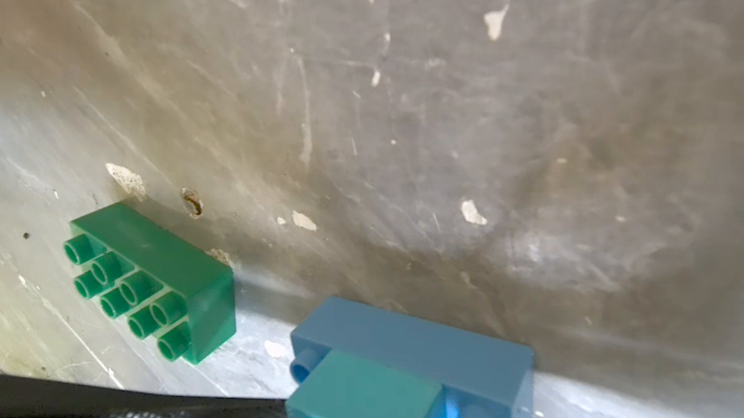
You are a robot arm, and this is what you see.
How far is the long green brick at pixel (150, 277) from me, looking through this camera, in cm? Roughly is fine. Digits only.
14
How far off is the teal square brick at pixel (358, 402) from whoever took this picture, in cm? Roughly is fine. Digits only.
9
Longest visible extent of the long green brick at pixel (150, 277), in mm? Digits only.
64
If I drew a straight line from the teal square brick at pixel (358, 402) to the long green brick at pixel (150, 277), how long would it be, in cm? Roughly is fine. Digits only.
9
